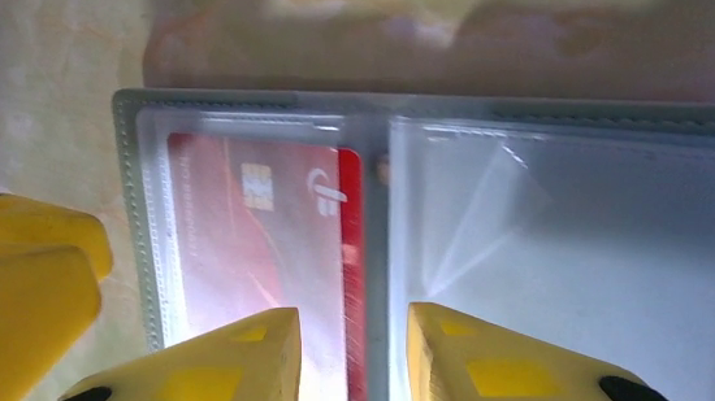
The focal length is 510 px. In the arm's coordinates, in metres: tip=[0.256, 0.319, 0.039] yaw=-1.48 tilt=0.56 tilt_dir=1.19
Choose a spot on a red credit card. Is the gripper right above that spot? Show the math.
Red credit card: pixel (269, 231)
Where the gripper would land: (391, 290)
Error right in the image ~ -0.029 m
Error up in the image ~ 0.009 m
Image right, in the arm's axes = (cos(yaw), sin(yaw)) = (cos(-1.48), sin(-1.48)) = (0.091, -0.996)
Image up, in the arm's axes = (-sin(yaw), cos(yaw)) = (0.996, 0.091)
Move = error right * image right + error up * image up = -0.029 * (0.091, -0.996) + 0.009 * (0.996, 0.091) = (0.006, 0.030) m
Goal = tip + move = (0.256, 0.319) + (0.006, 0.030) = (0.262, 0.349) m
Distance to move = sqrt(0.006**2 + 0.030**2) = 0.031 m
Lined up (within 0.02 m)? 0.031 >= 0.02, so no
